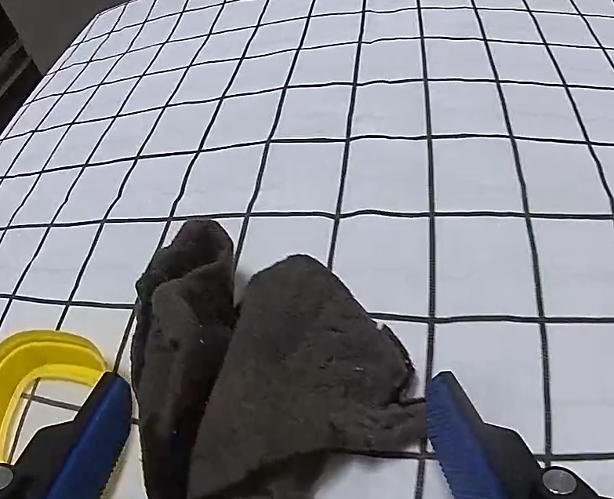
how far between pixel (514, 406) and pixel (122, 67)
[millimetres] No need to be exact. Number only. Answer: 347
700 millimeters — is pixel (183, 39) closer than that to the camera? True or false? Answer: True
What's the spatial distance between pixel (63, 417) and pixel (183, 39) (millimetres)? No need to be exact. Number only. Answer: 293
Measure the straight-line distance from pixel (39, 334) to pixel (248, 259). [millimetres] No need to be exact. Number only. Answer: 92
does pixel (586, 119) exceed 130 millimeters in distance from the camera
True or false? Answer: True
Depth to pixel (39, 334), please. [millimetres] No need to be exact. Number only. Answer: 171
